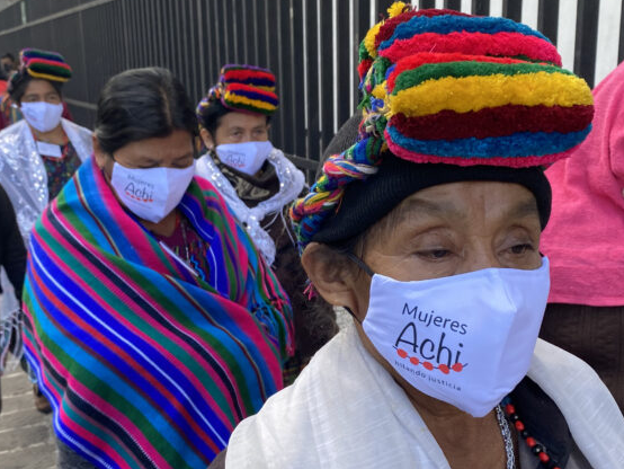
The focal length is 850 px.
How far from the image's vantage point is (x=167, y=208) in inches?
110

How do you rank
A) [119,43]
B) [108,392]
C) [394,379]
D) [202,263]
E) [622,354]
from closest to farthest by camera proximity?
1. [394,379]
2. [622,354]
3. [108,392]
4. [202,263]
5. [119,43]

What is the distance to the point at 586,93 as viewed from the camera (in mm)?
1202

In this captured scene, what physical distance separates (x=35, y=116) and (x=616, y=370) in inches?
178

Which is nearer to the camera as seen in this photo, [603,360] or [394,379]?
[394,379]

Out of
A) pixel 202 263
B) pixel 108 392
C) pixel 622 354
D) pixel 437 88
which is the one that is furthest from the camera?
pixel 202 263

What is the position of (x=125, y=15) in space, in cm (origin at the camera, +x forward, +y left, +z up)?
(898, 193, 225)

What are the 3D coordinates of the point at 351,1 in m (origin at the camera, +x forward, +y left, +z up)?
(4.54, -0.21, 1.21)

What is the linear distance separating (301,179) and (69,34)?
956 cm

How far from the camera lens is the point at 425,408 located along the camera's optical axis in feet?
4.51

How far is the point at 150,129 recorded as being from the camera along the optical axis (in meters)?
2.75

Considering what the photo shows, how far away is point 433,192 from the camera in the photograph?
1.22 metres

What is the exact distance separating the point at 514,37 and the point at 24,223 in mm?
4385

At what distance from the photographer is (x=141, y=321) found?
2.50m

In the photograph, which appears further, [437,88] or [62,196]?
[62,196]

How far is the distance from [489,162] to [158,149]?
1746mm

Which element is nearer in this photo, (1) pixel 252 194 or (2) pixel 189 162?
(2) pixel 189 162

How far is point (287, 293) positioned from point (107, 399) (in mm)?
1446

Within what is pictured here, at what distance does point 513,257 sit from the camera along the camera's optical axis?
1315mm

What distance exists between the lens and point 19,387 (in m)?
5.91

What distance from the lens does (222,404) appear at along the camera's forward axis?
258 centimetres

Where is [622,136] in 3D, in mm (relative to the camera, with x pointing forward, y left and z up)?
(2109, -759, 237)

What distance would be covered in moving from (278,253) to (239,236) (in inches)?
33.3
